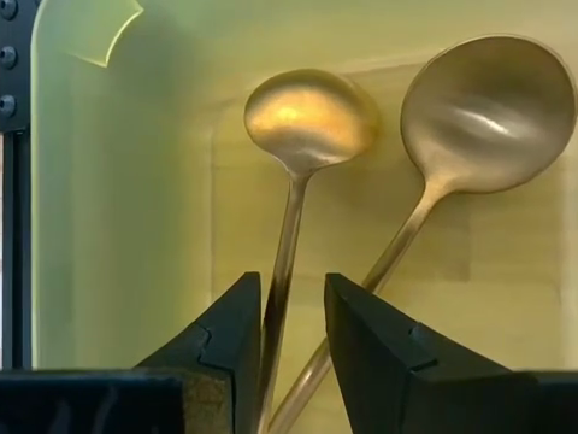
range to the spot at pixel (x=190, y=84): 5.2 inches
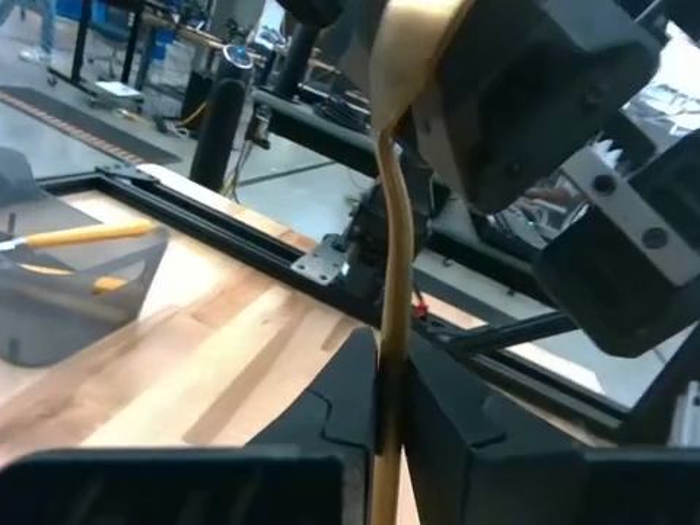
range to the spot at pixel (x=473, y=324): 26.0 inches
